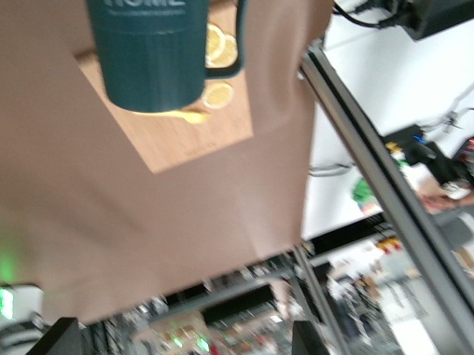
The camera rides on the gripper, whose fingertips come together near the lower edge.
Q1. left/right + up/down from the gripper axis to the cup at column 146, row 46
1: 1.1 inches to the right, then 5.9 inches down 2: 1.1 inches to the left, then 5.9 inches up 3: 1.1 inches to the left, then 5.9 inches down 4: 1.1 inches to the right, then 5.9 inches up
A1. 2: 1.1 inches to the left, then 5.9 inches up

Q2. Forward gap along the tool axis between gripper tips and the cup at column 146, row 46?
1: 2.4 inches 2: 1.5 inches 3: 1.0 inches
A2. 1: 2.4 inches

